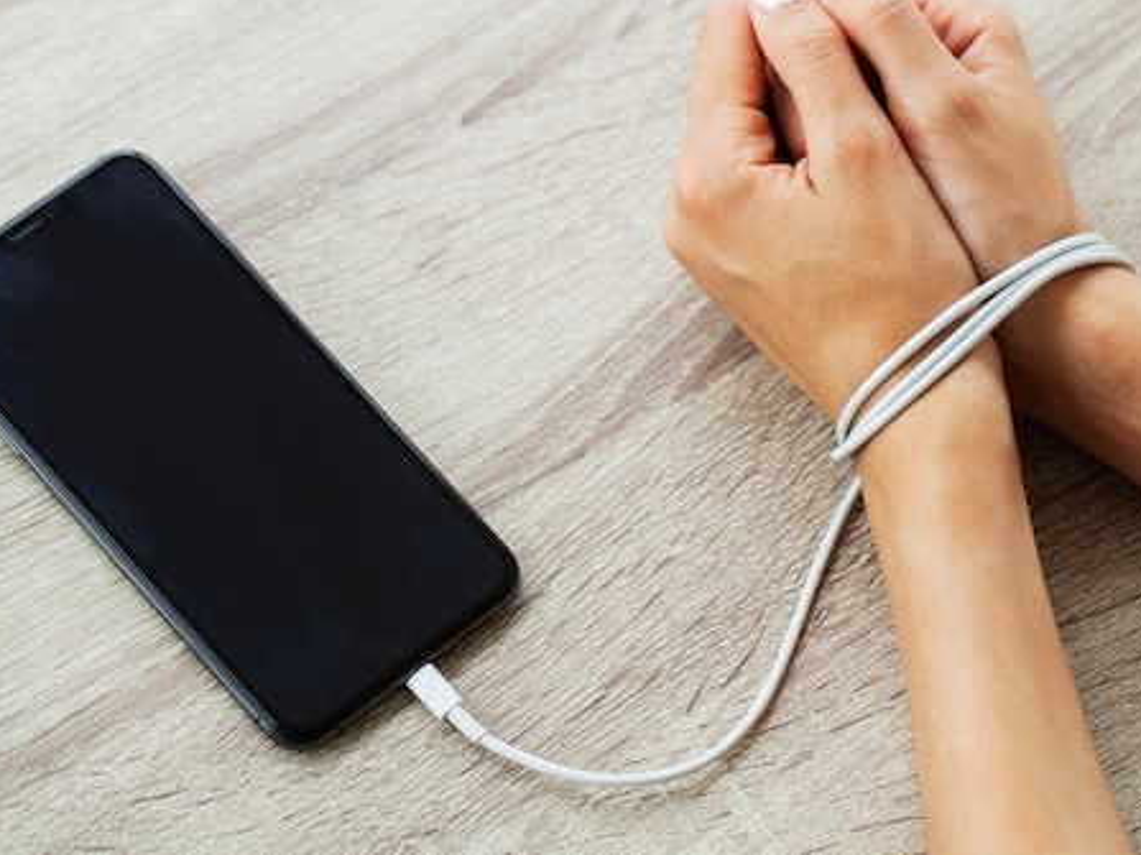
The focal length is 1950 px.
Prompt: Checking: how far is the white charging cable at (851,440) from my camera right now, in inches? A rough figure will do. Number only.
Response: 19

